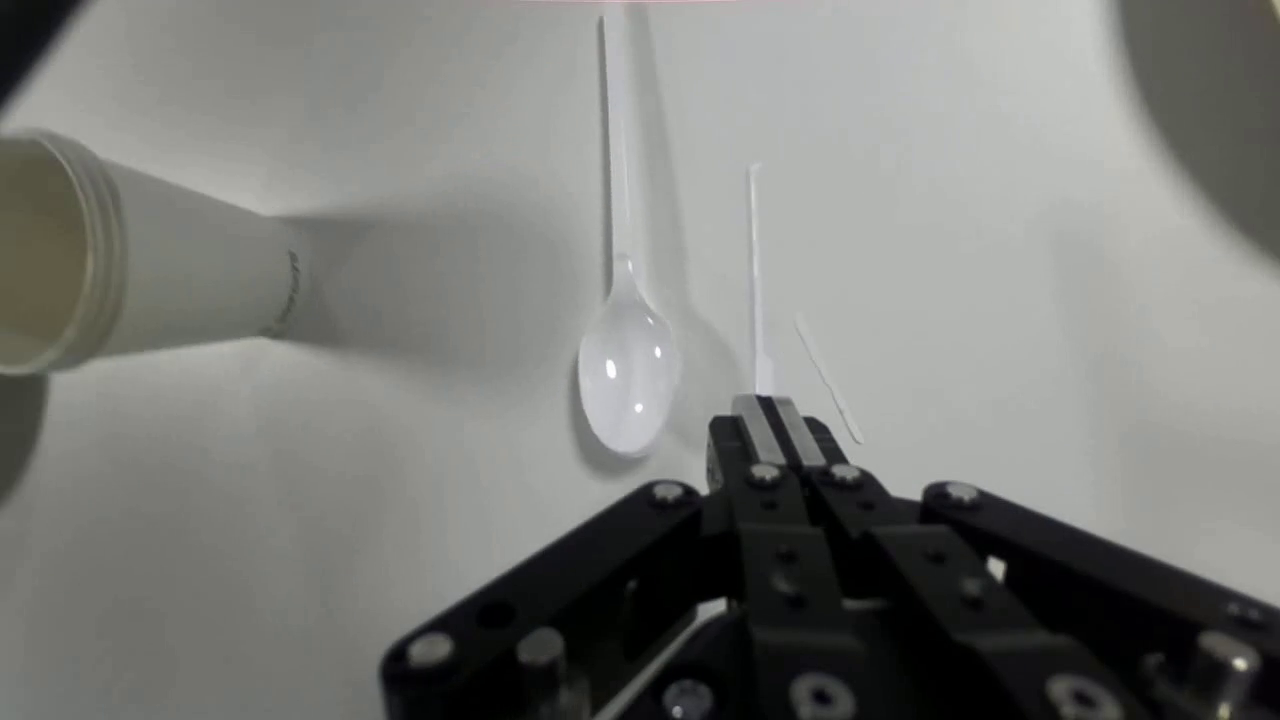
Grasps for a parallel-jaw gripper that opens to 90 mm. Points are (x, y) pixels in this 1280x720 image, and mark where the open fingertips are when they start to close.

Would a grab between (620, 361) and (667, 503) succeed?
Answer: No

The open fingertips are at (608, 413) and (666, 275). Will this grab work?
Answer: No

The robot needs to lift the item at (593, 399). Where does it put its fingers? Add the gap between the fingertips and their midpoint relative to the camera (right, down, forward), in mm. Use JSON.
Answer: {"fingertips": [[566, 350], [711, 340]], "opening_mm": 56, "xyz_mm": [3, -5, 253]}

